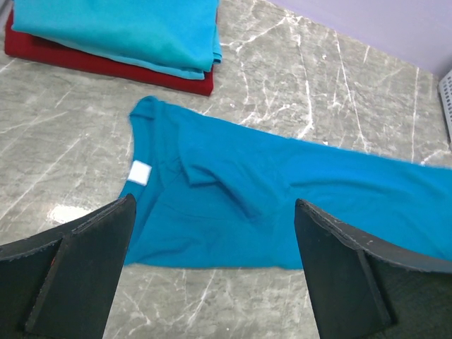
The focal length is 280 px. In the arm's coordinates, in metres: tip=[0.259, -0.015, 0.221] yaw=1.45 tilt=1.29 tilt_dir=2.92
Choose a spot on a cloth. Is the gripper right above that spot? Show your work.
Cloth: at (168, 37)
Going straight down, the gripper lands at: (161, 246)
Offset right in the picture ≈ -0.027 m (measured in the arm's xy plane; from this camera angle, the point appears right of the landing spot)
Offset up in the picture ≈ 0.246 m
Picture right, in the arm's axes = (cos(yaw), sin(yaw)) = (cos(1.45), sin(1.45)) = (0.121, 0.993)
Picture up, in the arm's axes = (-sin(yaw), cos(yaw)) = (-0.993, 0.121)
Move = offset right × picture right + offset up × picture up = -0.027 × (0.121, 0.993) + 0.246 × (-0.993, 0.121) = (-0.248, 0.003) m
Goal = tip + move = (0.259, -0.015) + (-0.248, 0.003) = (0.011, -0.012) m
Distance to move = √((-0.248)² + 0.003²) = 0.248 m
Lined up (within 0.02 m)? 0.248 ≥ 0.02, so no
